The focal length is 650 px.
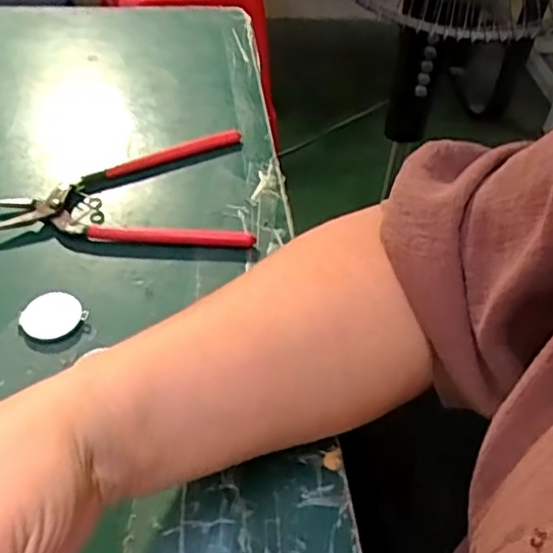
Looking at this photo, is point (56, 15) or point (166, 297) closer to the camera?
point (166, 297)

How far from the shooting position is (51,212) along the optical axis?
0.390 m

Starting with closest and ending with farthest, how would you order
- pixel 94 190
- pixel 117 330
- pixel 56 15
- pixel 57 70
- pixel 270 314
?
pixel 270 314 → pixel 117 330 → pixel 94 190 → pixel 57 70 → pixel 56 15

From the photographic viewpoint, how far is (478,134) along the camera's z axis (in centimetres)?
174.8

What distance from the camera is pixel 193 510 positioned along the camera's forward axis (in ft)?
0.921

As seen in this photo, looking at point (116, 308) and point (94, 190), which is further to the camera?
point (94, 190)

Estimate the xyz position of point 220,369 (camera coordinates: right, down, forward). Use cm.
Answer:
(-2.1, 3.5, 24.7)

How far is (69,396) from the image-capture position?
0.217 m

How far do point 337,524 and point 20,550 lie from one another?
0.144m

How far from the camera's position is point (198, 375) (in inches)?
9.55

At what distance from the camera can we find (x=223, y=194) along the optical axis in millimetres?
422

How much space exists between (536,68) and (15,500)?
1.832m

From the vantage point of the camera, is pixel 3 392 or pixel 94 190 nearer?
pixel 3 392

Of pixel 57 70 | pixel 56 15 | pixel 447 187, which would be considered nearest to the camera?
pixel 447 187

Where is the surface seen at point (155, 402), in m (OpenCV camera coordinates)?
(-0.042, 0.044, 0.231)

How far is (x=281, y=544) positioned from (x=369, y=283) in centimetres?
11.5

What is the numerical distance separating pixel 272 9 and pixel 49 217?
195.7cm

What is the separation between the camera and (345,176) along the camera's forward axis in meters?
1.589

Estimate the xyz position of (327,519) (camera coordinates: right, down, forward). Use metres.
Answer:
(0.022, 0.104, 0.282)

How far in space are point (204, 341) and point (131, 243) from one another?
152 millimetres

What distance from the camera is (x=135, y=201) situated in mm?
408

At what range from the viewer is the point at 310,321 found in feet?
0.895
